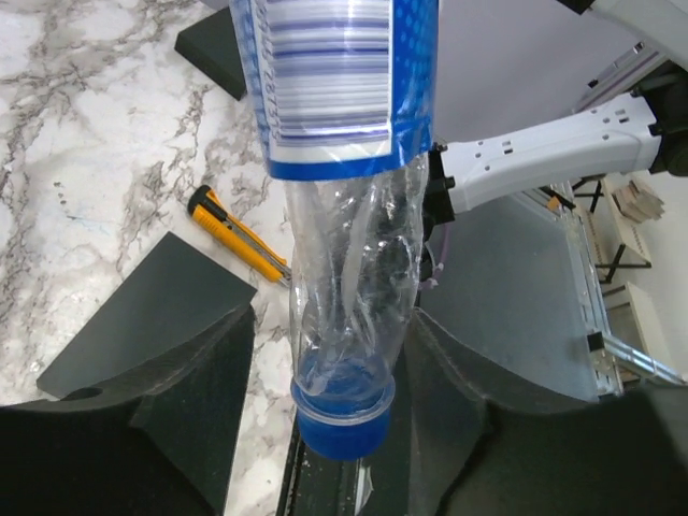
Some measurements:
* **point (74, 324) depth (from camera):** 337 millimeters
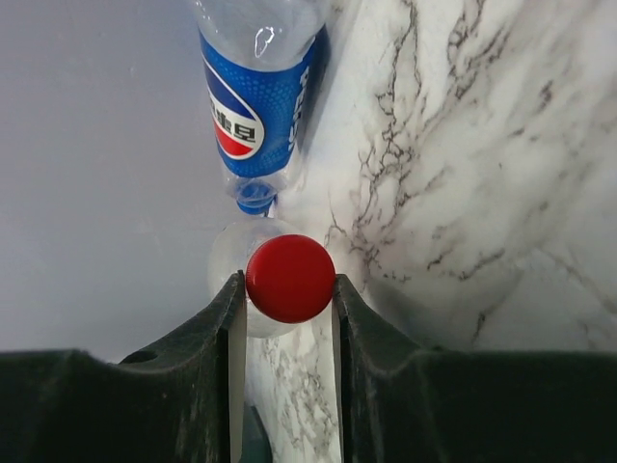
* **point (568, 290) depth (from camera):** 67 millimeters
